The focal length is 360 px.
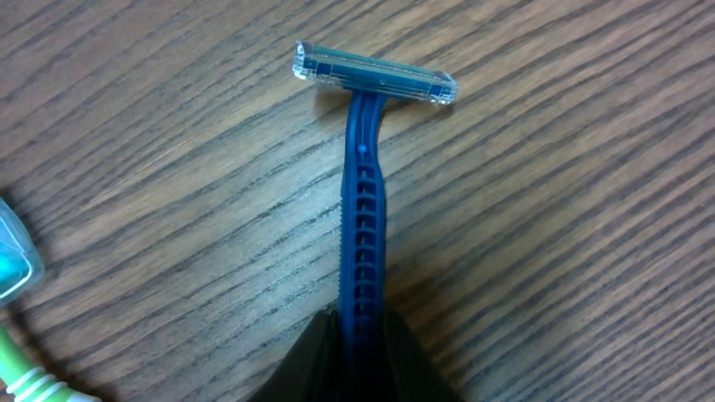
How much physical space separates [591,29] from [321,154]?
3.56 inches

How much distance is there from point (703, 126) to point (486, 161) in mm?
62

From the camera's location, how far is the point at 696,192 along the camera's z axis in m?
0.101

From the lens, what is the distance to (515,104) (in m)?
0.107

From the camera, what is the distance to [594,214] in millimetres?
101

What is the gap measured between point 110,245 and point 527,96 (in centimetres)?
13.2

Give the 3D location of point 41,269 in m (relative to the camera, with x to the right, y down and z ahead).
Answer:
(-0.092, 0.021, 0.106)

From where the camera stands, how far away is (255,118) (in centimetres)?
11.0

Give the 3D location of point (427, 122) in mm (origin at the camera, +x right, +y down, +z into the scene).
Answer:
(22, -23, 107)

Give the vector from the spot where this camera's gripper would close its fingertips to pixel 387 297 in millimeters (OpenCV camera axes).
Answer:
(9, -8, 6)

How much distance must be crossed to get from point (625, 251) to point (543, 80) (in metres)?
0.054

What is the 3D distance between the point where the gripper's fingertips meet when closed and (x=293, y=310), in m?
0.019

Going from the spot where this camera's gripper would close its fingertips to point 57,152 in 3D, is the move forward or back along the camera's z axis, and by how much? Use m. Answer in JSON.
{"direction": "forward", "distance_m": 0.018}

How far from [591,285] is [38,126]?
0.566 ft

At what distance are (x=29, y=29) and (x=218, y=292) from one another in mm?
109

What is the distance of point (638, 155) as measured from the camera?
0.103 metres

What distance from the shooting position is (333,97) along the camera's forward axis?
0.361 feet

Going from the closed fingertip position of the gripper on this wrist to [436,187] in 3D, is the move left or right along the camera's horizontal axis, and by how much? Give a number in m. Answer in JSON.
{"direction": "right", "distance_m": 0.024}

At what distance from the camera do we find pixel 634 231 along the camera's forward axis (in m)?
0.100

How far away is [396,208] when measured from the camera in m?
0.104

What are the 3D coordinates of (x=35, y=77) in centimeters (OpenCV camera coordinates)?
(-10.3, -4.0, 11.6)

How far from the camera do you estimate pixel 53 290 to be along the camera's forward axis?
0.348 ft
